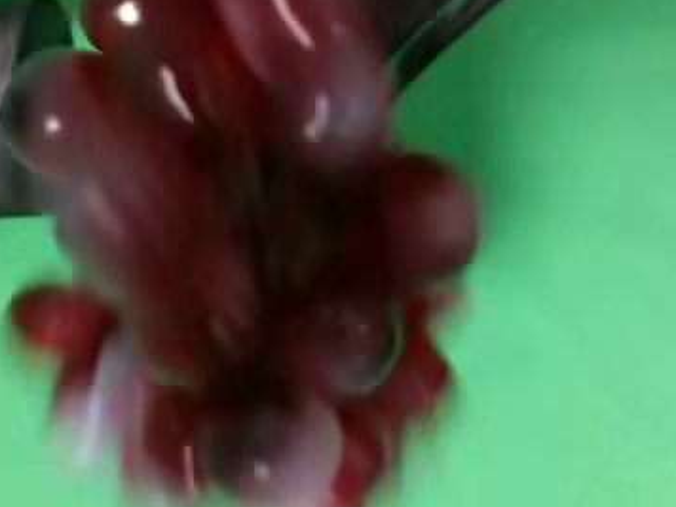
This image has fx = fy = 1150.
<question>Depth estimate for the surface at (671, 382), please.</question>
<answer>The z-distance from the camera to the surface at (671, 382) is 33.5 cm.</answer>
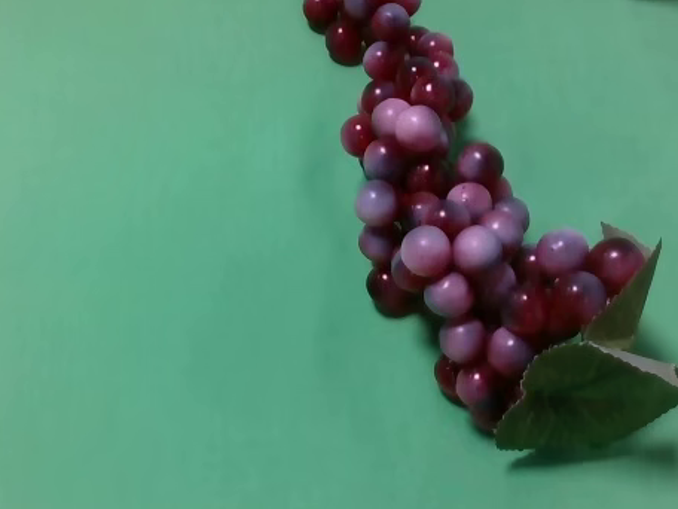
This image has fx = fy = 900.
<question>Depth estimate for the surface at (188, 107), please.</question>
<answer>The z-distance from the camera to the surface at (188, 107) is 36.3 cm.</answer>
